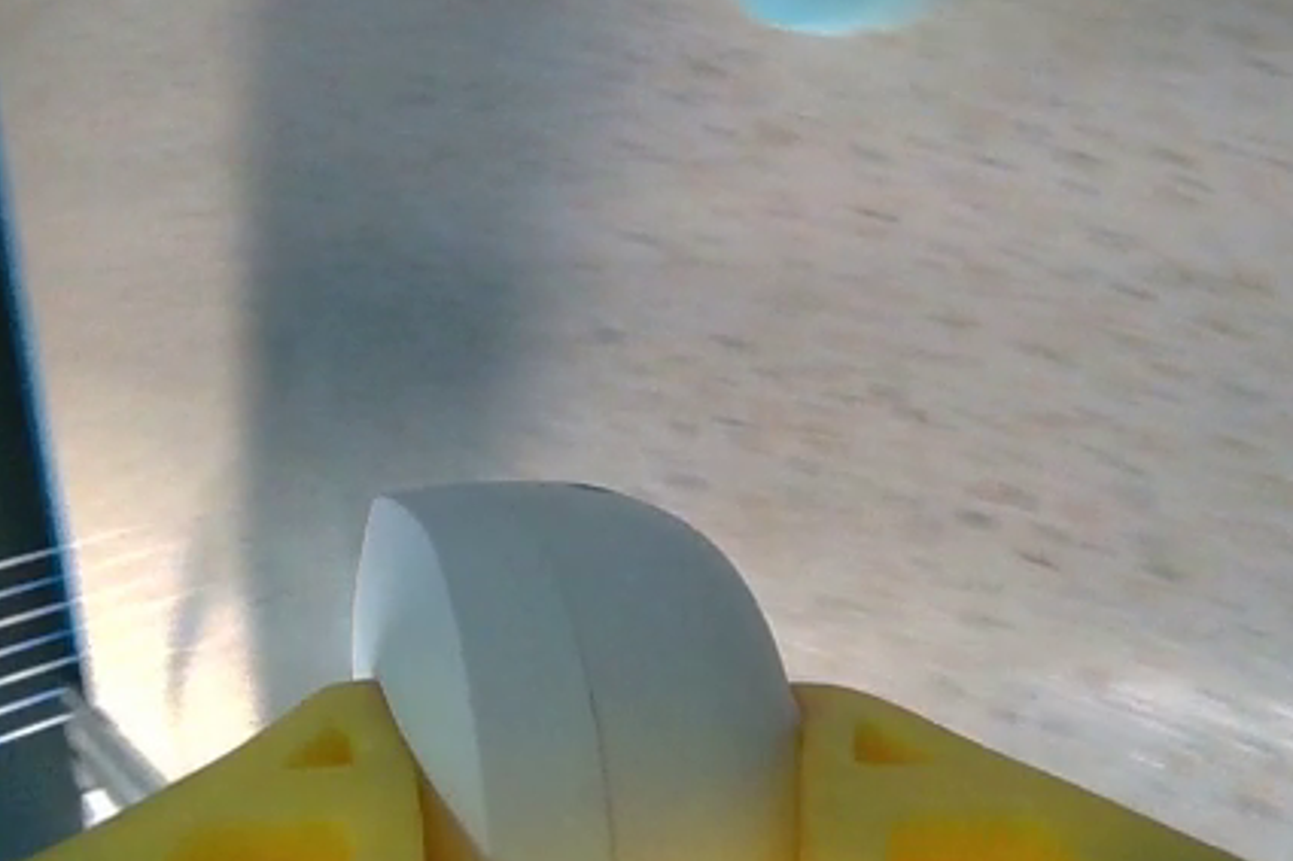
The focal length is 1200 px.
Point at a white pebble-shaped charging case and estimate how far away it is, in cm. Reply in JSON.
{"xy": [579, 752], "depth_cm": 7.3}
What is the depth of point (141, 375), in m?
0.538
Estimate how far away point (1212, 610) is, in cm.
17.4
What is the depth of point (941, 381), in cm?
20.4
